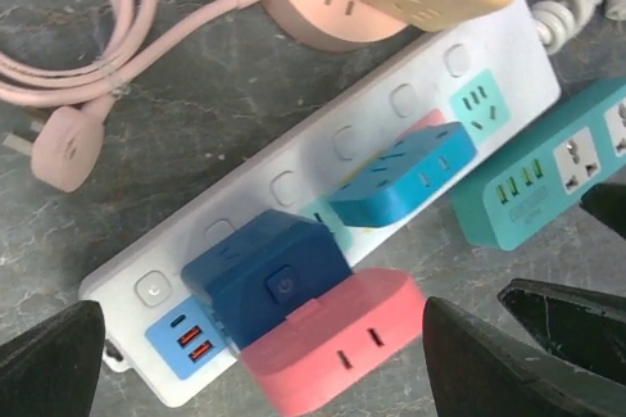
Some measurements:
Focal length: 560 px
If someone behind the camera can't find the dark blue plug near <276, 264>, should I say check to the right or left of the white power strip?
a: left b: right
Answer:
a
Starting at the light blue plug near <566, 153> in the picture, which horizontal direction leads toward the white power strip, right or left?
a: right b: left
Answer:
b
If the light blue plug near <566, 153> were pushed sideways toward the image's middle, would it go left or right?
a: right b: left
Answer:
b
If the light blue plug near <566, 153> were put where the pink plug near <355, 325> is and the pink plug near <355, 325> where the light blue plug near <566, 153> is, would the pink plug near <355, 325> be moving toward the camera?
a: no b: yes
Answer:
a
